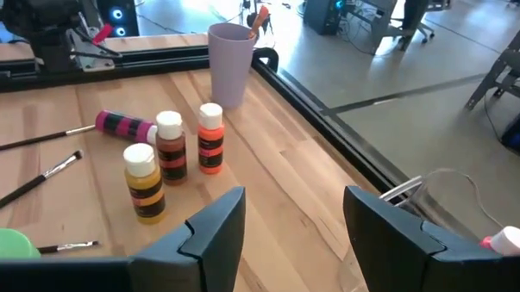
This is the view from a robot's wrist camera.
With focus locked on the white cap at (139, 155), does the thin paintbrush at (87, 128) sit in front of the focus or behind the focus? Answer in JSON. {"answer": "behind the focus"}
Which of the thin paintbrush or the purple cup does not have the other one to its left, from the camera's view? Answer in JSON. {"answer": "the thin paintbrush"}
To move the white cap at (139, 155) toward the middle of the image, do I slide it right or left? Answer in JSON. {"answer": "right"}
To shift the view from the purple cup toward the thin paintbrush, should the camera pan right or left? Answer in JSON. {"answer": "left"}
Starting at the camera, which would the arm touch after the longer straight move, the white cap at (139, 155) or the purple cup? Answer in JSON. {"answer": "the purple cup"}
